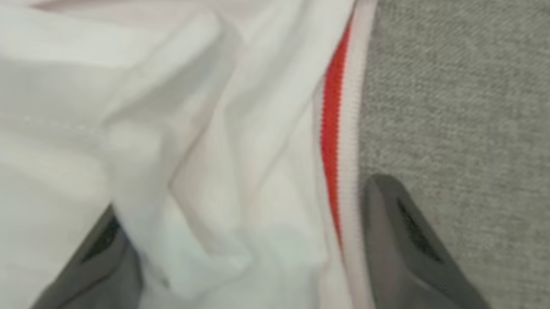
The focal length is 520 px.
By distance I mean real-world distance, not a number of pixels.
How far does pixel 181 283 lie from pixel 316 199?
0.029m

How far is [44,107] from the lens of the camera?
9.2 cm

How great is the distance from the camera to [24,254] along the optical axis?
0.091 meters

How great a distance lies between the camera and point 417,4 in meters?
0.111

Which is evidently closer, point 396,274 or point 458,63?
point 396,274

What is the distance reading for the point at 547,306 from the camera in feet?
0.326

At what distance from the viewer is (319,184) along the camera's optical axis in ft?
0.322

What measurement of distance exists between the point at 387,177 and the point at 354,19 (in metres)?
0.032

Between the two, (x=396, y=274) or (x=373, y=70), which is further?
(x=373, y=70)

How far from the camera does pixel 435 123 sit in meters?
0.106

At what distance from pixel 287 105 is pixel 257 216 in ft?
0.071

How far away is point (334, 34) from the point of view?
0.100 metres

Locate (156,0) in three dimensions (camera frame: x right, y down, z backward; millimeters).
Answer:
(-23, -29, -97)

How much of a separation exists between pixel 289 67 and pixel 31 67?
0.047 metres

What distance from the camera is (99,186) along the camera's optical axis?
94mm

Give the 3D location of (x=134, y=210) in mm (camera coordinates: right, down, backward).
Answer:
(-23, 9, -84)

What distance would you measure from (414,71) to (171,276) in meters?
0.063

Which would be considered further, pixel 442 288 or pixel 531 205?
pixel 531 205

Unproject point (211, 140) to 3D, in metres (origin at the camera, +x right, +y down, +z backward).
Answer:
(-0.012, -0.002, -0.092)

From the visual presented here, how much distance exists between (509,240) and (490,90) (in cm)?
3.0

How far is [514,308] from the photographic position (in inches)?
3.91
